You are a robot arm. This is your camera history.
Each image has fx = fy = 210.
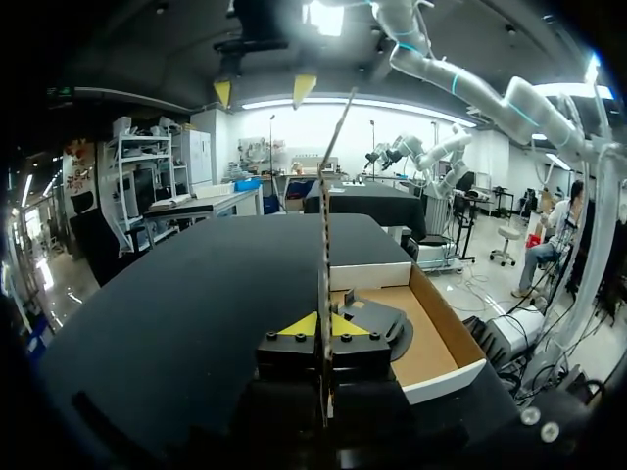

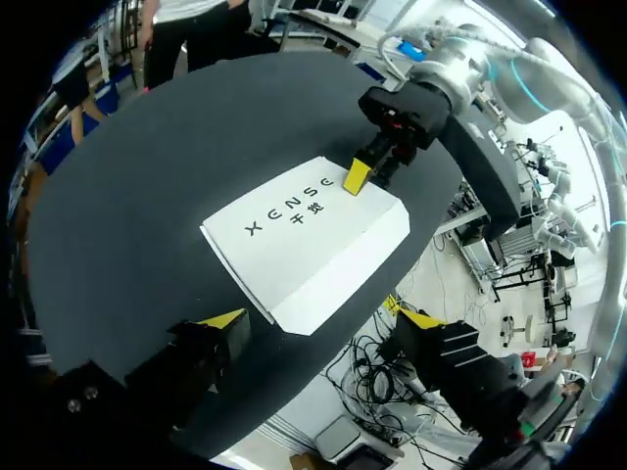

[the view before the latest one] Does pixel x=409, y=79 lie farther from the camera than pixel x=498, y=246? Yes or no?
yes
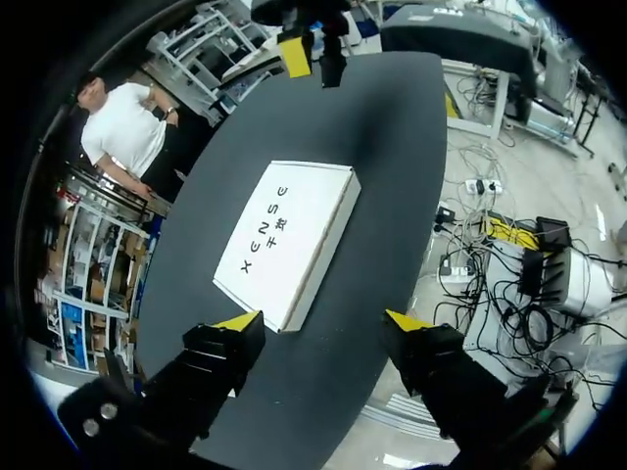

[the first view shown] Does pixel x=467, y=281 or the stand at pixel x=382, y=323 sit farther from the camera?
pixel x=467, y=281
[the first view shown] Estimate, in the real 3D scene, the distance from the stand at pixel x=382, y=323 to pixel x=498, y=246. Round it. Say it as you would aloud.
eleven feet
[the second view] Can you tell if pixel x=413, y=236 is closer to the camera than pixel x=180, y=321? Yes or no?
no
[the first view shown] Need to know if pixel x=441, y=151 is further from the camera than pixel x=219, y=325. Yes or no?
yes
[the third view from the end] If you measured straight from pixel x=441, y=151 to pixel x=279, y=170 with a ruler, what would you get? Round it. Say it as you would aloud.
thirteen feet
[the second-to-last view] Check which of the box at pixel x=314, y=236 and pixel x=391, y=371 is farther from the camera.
pixel x=391, y=371
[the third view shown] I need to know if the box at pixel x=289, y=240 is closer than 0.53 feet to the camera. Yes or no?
no
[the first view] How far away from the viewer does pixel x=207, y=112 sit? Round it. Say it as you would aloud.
eleven feet
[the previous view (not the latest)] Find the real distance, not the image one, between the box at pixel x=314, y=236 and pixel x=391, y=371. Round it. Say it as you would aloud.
three feet
